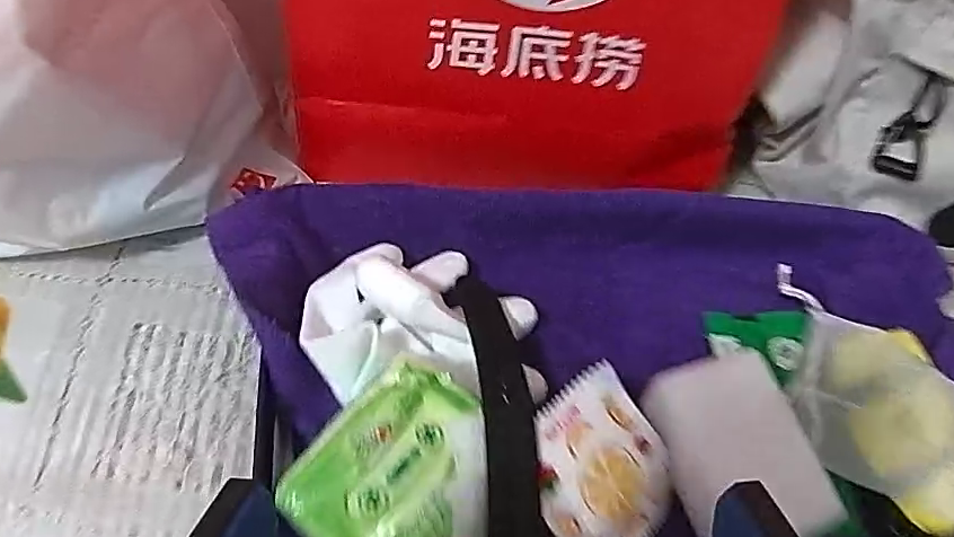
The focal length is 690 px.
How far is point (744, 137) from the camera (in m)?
0.413
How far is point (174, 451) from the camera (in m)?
0.253
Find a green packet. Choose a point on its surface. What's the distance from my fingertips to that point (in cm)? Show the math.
Where the fingertips would meet: at (493, 488), depth ≈ 13.1 cm
Green packet: at (365, 493), depth ≈ 21.0 cm
Ahead = object depth - fingertip depth = 21.0 - 13.1 = 7.9 cm
Right of the fingertips ≈ -4.0 cm
Down from the fingertips ≈ 2.4 cm
Straight-line distance = sqrt(ahead^2 + right^2 + down^2) = sqrt(7.9^2 + (-4.0)^2 + 2.4^2) = 9.2 cm
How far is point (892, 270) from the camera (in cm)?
33.4
